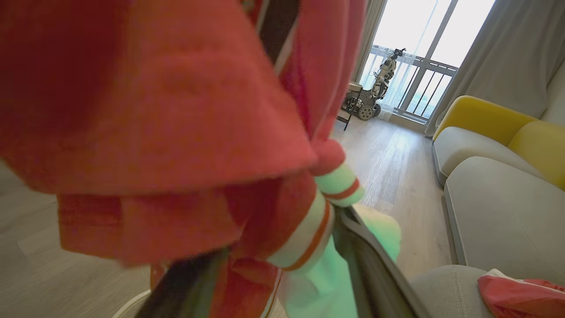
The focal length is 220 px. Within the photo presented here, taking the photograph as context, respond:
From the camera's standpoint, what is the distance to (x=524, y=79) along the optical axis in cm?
244.3

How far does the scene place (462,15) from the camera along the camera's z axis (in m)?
2.864

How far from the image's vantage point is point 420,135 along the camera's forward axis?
3105 mm

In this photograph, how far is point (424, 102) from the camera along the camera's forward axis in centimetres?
334.6

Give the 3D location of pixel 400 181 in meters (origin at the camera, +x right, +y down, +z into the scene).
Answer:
(0.848, 0.164, 1.562)

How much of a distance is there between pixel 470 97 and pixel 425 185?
146.7 cm

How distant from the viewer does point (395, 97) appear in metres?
3.490

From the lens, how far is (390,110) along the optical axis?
11.596 feet

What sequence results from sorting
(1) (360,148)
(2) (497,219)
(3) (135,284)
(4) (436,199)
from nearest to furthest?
(3) (135,284) → (2) (497,219) → (4) (436,199) → (1) (360,148)

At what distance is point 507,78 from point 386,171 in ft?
7.859

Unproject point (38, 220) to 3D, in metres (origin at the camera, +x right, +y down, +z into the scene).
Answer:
(-0.749, 0.190, 0.643)

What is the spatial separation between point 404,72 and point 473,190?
9.444 ft

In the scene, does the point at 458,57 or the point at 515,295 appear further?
the point at 458,57

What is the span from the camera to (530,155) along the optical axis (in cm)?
170.5

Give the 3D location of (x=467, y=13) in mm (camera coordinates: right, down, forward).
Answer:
(2500, -1951, 2828)

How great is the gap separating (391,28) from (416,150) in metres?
2.065

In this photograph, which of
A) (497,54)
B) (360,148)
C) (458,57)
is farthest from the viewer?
(458,57)

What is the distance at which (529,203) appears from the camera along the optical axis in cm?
77.6

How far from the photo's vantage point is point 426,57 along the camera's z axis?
3.210 meters

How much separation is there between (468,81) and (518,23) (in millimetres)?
785

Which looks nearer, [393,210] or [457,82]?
[393,210]

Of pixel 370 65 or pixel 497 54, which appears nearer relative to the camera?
pixel 497 54

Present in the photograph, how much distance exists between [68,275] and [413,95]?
4.105 meters
